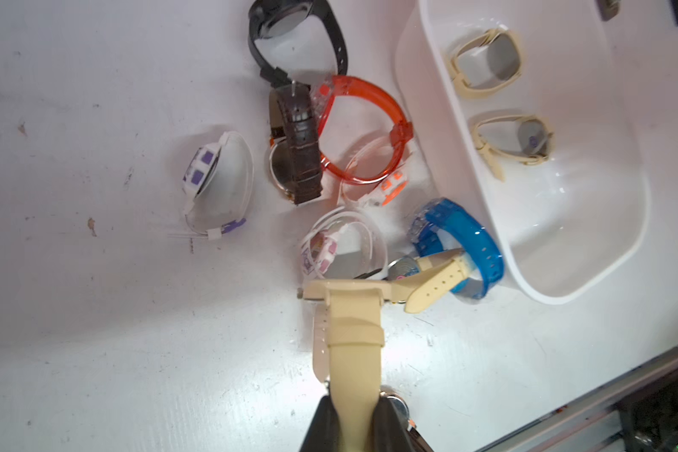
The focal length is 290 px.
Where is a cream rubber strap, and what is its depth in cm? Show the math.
Pixel: (486, 150)
Edges: (502, 115), (526, 165)
Size in the image = sqrt((526 - 502)^2 + (165 - 115)^2) = 55 px
Physical size: about 5.0 cm
Depth = focal length * physical size / size in the image = 290 * 5.0 / 55 = 26.4 cm
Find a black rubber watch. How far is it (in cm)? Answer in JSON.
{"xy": [273, 24], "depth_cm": 18.6}
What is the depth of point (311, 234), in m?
0.19
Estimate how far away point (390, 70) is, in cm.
24.1
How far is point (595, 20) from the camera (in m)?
0.24
